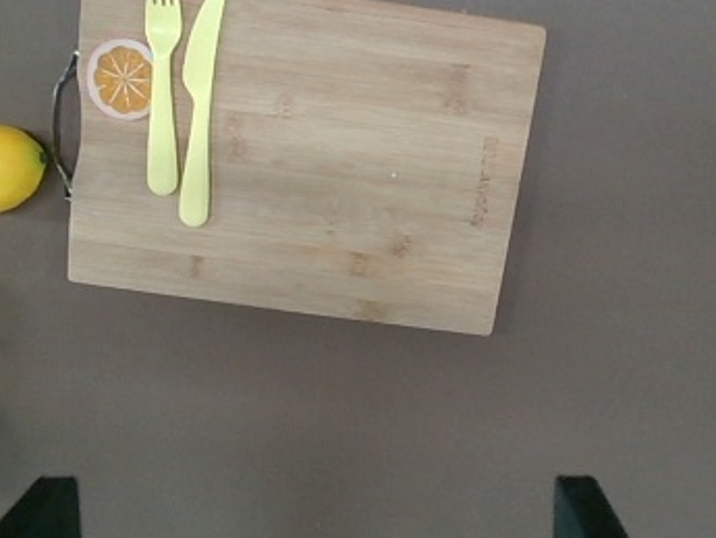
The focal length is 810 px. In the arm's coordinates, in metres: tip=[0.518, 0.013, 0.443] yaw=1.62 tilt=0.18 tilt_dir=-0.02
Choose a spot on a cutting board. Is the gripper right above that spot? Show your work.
Cutting board: pixel (370, 119)
Going straight down, the gripper lands at: (362, 116)
Error right in the image ~ 0.006 m
Error up in the image ~ -0.002 m
Image right, in the arm's axes = (cos(yaw), sin(yaw)) = (cos(1.62), sin(1.62)) = (-0.049, 0.999)
Image up, in the arm's axes = (-sin(yaw), cos(yaw)) = (-0.999, -0.049)
Move = error right * image right + error up * image up = 0.006 * (-0.049, 0.999) + (-0.002) * (-0.999, -0.049) = (0.002, 0.006) m
Goal = tip + move = (0.518, 0.013) + (0.002, 0.006) = (0.520, 0.019) m
Distance to move = sqrt(0.002**2 + 0.006**2) = 0.006 m
Lined up (within 0.02 m)? 0.006 < 0.02, so yes
